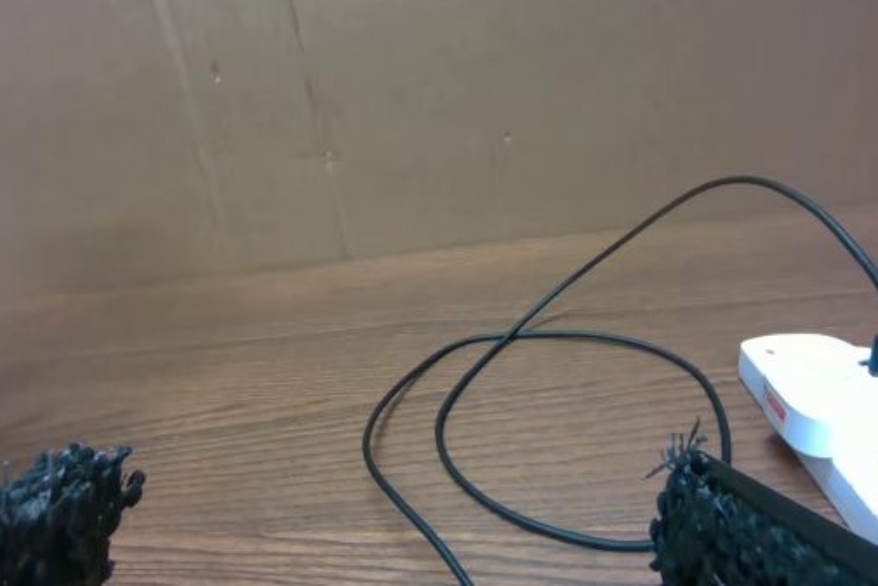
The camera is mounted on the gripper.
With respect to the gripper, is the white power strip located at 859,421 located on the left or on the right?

Right

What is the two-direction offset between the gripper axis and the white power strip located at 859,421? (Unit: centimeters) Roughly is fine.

Right: 21 cm, down: 10 cm

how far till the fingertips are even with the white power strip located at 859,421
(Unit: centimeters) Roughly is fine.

14 cm

